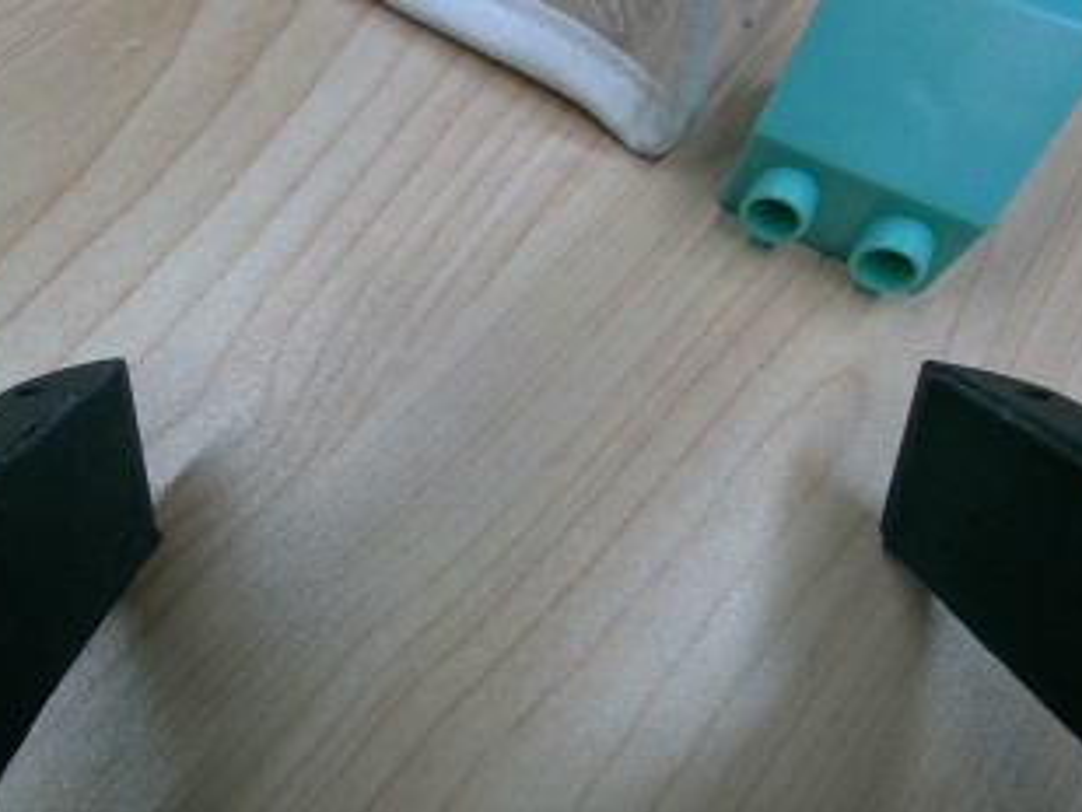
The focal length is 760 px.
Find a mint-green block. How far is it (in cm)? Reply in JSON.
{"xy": [915, 134], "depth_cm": 9.3}
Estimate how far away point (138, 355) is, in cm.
10.3
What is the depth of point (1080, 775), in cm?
8.6
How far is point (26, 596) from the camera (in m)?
0.065
